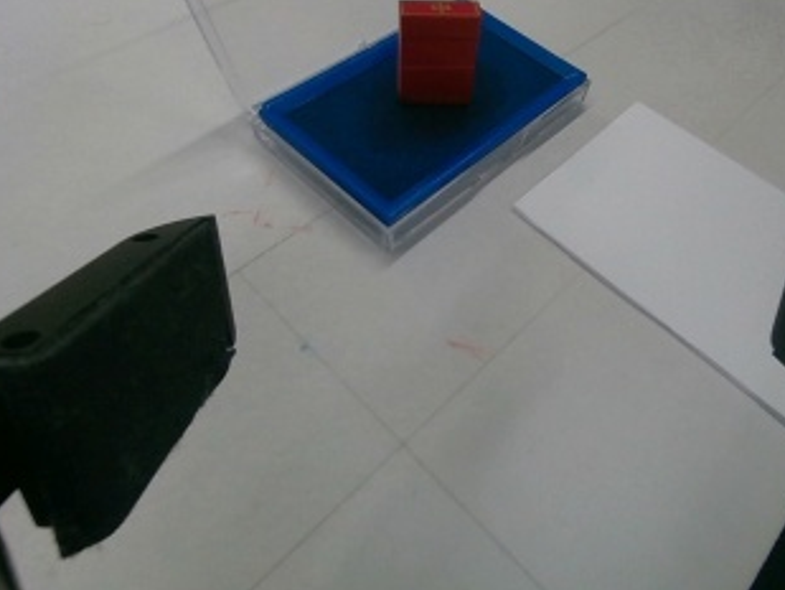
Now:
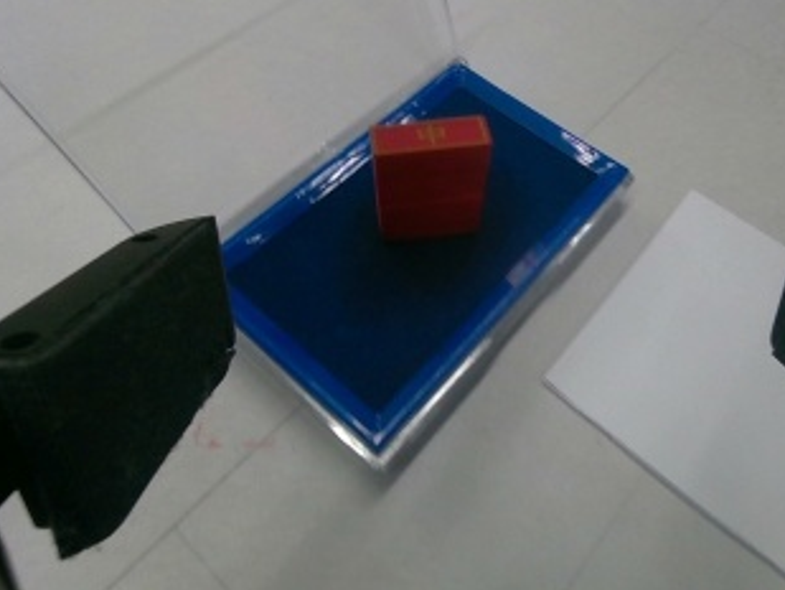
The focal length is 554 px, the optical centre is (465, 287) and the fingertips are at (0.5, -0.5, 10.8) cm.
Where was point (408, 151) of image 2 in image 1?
[423, 15]
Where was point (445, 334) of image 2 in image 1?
[442, 160]
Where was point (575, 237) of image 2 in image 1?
[542, 114]
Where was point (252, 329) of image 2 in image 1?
[304, 147]
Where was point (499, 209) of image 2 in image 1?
[487, 92]
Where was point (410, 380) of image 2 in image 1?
[415, 183]
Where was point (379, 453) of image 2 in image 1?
[390, 225]
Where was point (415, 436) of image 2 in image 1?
[416, 226]
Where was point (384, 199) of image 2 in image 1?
[404, 61]
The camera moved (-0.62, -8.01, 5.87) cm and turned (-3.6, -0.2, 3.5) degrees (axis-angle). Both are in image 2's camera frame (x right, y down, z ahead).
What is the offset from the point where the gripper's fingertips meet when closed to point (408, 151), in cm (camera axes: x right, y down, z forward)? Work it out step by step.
Same point in image 1: (423, 15)
Lens distortion: small
Corrected for the turn = (423, 15) rotated by (3.6, 0.2, -3.5) degrees = (405, -26)
Parallax in y = -26 - 151 = -177 px
Pixels from centre = -26 - 287 = -313 px
Depth = (focal length * move down - pixels from centre * move ahead) / parallax = (554 * (-8.01) - (-313) * 5.87) / (-177) = (-4437.54 - (-1837.31)) / (-177) = -2600.23 / (-177) = 14.7 cm
Right of the camera = (x - centre x) * depth / focal length = (408 - 465) * 14.7 / 554 = -1.5 cm
Down from the camera = (y - centre y) * depth / focal length = (151 - 287) * 14.7 / 554 = -3.6 cm
From the fingertips = (right, down, depth) - fingertips = (-1.5, -3.6, 14.7) - (0.5, -0.5, 10.8) = (-2.0, -3.1, 3.9) cm
Is that point where the fingertips would close? no
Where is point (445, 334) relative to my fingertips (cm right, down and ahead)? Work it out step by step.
Same point in image 1: (442, 160)
Lens distortion: small
Corrected for the turn = (442, 160) rotated by (3.6, 0.2, -3.5) degrees = (435, 124)
Parallax in y = 124 - 334 = -210 px
Pixels from centre = 124 - 287 = -163 px
Depth = (focal length * move down - pixels from centre * move ahead) / parallax = (554 * (-8.01) - (-163) * 5.87) / (-210) = (-4437.54 - (-956.81)) / (-210) = -3480.73 / (-210) = 16.6 cm
Right of the camera = (x - centre x) * depth / focal length = (445 - 465) * 16.6 / 554 = -0.6 cm
Down from the camera = (y - centre y) * depth / focal length = (334 - 287) * 16.6 / 554 = 1.4 cm
From the fingertips = (right, down, depth) - fingertips = (-0.6, 1.4, 16.6) - (0.5, -0.5, 10.8) = (-1.1, 1.9, 5.8) cm
Is that point where the fingertips would close? no
